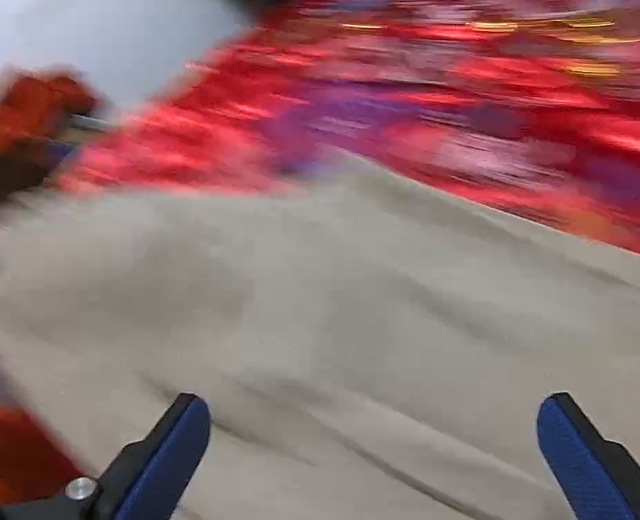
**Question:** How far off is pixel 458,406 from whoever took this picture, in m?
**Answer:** About 0.170 m.

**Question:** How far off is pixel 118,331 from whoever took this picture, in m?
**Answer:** About 0.267 m.

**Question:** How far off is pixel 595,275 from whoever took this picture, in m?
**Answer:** About 0.183 m.

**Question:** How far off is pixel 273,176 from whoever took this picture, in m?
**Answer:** About 0.383 m.

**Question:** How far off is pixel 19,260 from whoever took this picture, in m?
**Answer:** About 0.312 m.

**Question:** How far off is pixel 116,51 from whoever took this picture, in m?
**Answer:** About 1.836 m.

